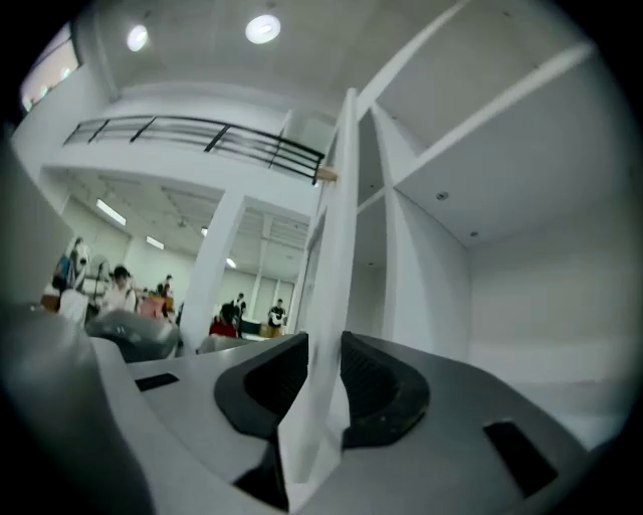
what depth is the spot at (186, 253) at About 465.5 centimetres.
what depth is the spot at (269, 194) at About 151.6 centimetres.
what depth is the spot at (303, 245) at About 293.6 centimetres.
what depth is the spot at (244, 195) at About 140.5 centimetres.
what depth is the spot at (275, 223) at About 235.4 centimetres.
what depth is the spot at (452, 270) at About 18.6 centimetres.
